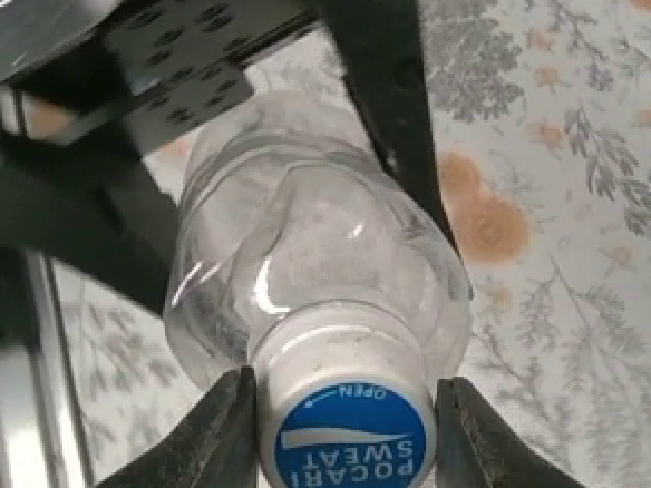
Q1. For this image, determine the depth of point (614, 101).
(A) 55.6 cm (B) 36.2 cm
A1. A

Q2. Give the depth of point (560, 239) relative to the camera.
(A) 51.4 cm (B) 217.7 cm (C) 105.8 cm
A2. A

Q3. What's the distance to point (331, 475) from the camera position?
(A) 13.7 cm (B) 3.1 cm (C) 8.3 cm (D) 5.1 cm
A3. A

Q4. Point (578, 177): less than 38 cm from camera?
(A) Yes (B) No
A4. B

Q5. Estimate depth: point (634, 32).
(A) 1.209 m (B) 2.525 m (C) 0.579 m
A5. C

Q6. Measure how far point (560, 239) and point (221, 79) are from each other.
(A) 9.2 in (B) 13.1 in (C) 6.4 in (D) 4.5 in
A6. B

